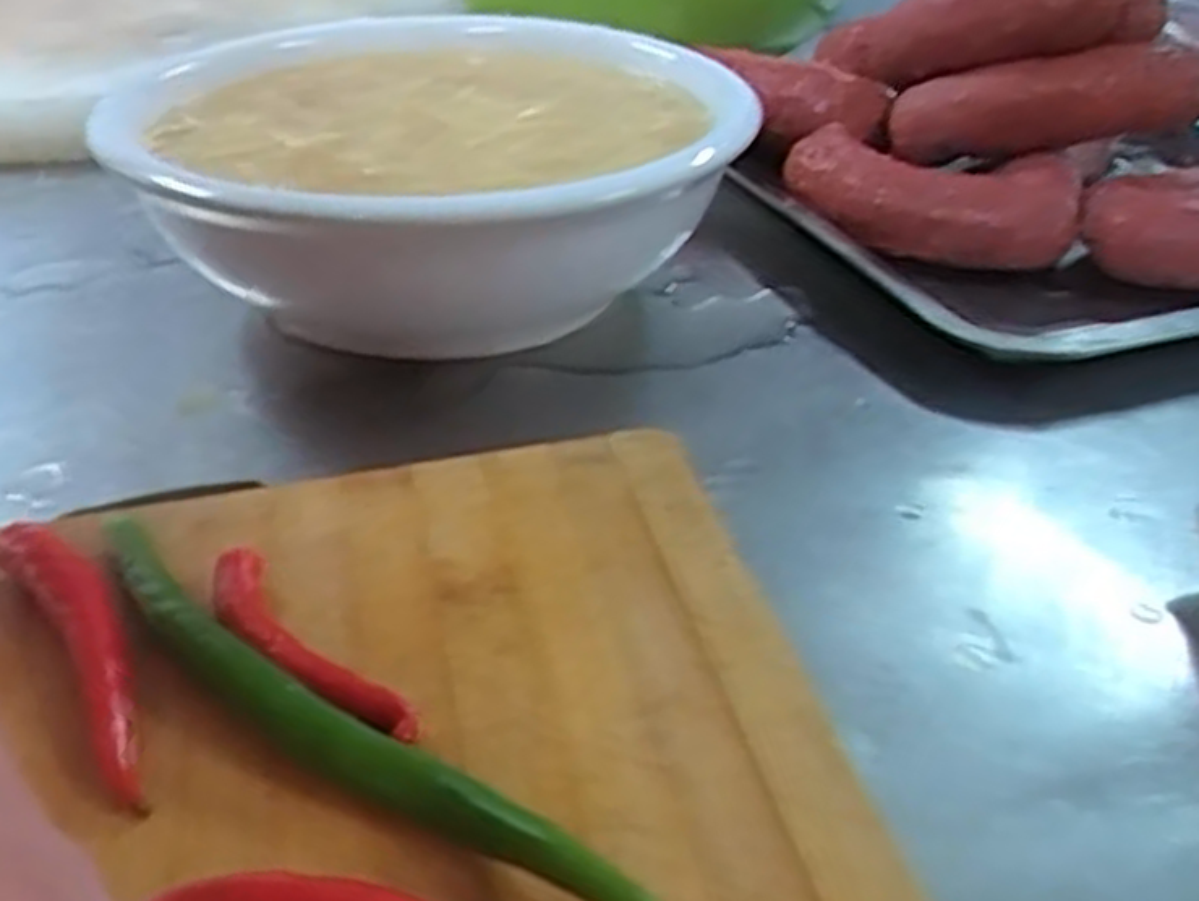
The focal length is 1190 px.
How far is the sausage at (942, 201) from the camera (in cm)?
51.2
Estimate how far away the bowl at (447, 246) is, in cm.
46.8
